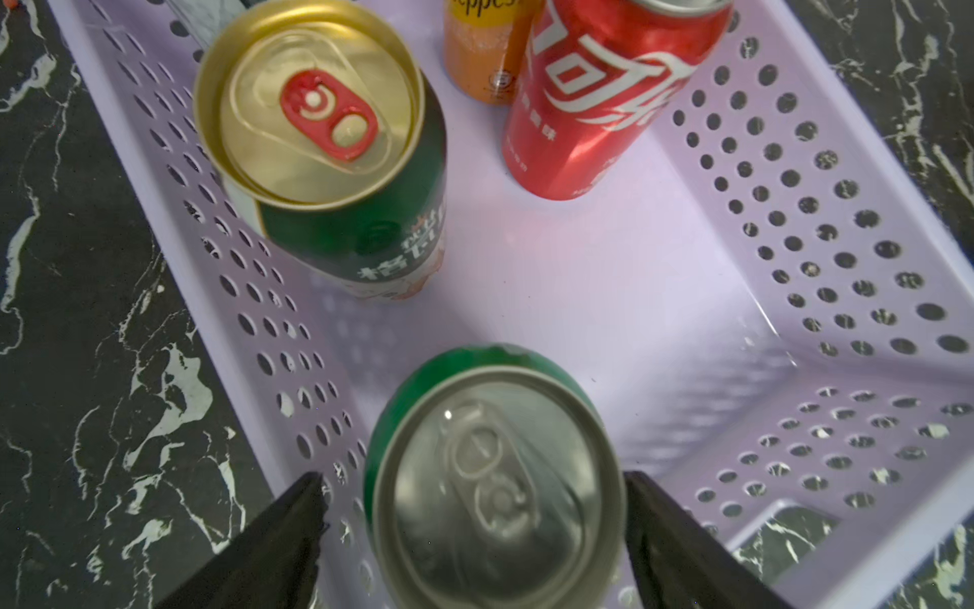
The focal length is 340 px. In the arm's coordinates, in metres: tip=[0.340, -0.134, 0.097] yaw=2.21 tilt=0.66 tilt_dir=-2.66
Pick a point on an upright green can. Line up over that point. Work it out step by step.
Upright green can: pixel (490, 491)
Spot straight below the gripper: (476, 489)
Offset right in the picture ≈ 0.001 m
Offset up in the picture ≈ 0.006 m
Picture right, in the arm's axes = (cos(yaw), sin(yaw)) = (cos(2.21), sin(2.21)) = (-0.597, 0.803)
Picture up, in the arm's axes = (-sin(yaw), cos(yaw)) = (-0.803, -0.597)
Move = offset right · picture right + offset up · picture up = 0.001 · (-0.597, 0.803) + 0.006 · (-0.803, -0.597) = (-0.005, -0.003) m
Target = tip + move = (0.340, -0.134) + (-0.005, -0.003) = (0.335, -0.137) m
Length of the move = √((-0.005)² + (-0.003)²) = 0.006 m
Lined up already (within 0.02 m)? 0.006 < 0.02, so yes
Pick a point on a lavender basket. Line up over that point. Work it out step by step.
Lavender basket: pixel (791, 236)
Spot straight below the gripper: (476, 489)
Offset right in the picture ≈ 0.173 m
Offset up in the picture ≈ 0.094 m
Picture right, in the arm's axes = (cos(yaw), sin(yaw)) = (cos(2.21), sin(2.21)) = (-0.597, 0.803)
Picture up, in the arm's axes = (-sin(yaw), cos(yaw)) = (-0.803, -0.597)
Move = offset right · picture right + offset up · picture up = 0.173 · (-0.597, 0.803) + 0.094 · (-0.803, -0.597) = (-0.179, 0.083) m
Target = tip + move = (0.340, -0.134) + (-0.179, 0.083) = (0.161, -0.051) m
Length of the move = √((-0.179)² + 0.083²) = 0.197 m
Lined up already (within 0.02 m)? 0.197 ≥ 0.02, so no
